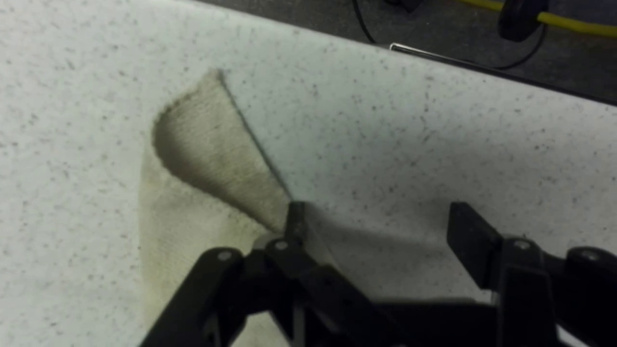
### Estimate the distance that separates the towel at (192, 217) and the spot at pixel (311, 131).
[A] 3.3 cm [B] 6.6 cm [C] 1.7 cm [D] 13.1 cm
B

### If you stretched a string from the spot at pixel (134, 252) straight to the spot at pixel (27, 146), how long would it be?
[A] 4.2 cm [B] 14.5 cm [C] 6.4 cm [D] 9.6 cm
C

### Tell me the distance from the viewpoint to the towel at (192, 217).
[A] 11.0 cm [B] 15.9 cm
B

### Quick one: depth of the spot at pixel (431, 156)?
[A] 16.1 cm [B] 22.5 cm
A

### The spot at pixel (342, 182) is how far from the camera?
[A] 16.2 cm [B] 8.4 cm
A

### Tell me how far into the scene the spot at pixel (411, 240) sits, measured from the camera.
[A] 77.7 cm [B] 47.2 cm [C] 17.5 cm [D] 28.7 cm
C

### How far away does the spot at pixel (256, 229) sit from the point where this was shot?
[A] 50.3 cm [B] 28.4 cm [C] 89.2 cm [D] 16.0 cm
D

### what is distance of the spot at pixel (27, 146) to the camera
[A] 7.1 cm [B] 3.3 cm [C] 31.9 cm [D] 15.0 cm
D

